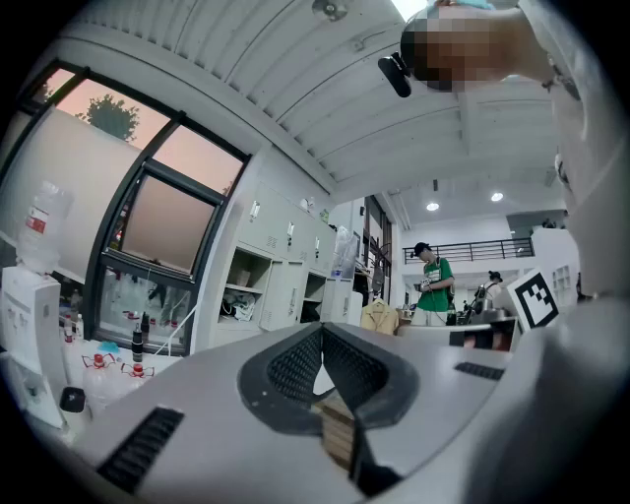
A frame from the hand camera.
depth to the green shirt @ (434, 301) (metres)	1.42
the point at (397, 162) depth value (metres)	1.62
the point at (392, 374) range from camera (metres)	0.05
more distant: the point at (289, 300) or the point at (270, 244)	point at (270, 244)
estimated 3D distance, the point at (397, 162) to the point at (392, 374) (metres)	2.22
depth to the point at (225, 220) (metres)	1.20
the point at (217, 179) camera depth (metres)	1.29
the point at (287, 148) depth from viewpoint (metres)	1.53
